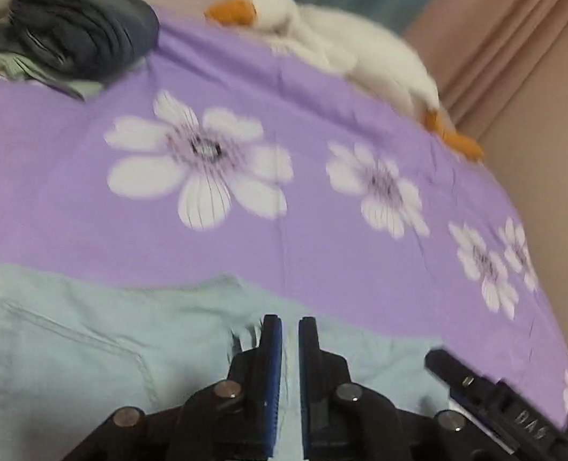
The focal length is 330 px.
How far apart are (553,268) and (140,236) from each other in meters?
1.47

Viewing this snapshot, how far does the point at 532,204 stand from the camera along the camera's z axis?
1.20 metres

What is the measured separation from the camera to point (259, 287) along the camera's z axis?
263 mm

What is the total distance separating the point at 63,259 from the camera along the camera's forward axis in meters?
0.20

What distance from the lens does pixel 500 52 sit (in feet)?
3.92

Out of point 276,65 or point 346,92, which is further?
point 346,92

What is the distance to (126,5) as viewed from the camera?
357mm

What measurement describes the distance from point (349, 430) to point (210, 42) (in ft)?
1.94

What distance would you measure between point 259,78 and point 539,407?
29.62 inches

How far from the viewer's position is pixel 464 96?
138.2 centimetres

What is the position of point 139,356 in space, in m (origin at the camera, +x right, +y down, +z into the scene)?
(-0.087, 0.074, 0.173)

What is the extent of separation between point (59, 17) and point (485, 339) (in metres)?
0.72

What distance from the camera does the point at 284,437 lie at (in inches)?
7.61

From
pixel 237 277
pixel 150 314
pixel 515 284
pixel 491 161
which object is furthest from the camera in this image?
pixel 491 161

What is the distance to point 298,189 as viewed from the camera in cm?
41.9

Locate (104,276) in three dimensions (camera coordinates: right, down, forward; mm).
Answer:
(-131, 32, 213)

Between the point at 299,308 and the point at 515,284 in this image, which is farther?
the point at 515,284

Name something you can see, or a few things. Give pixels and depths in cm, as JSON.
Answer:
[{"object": "light blue pants", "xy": [27, 353], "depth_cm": 13.5}]
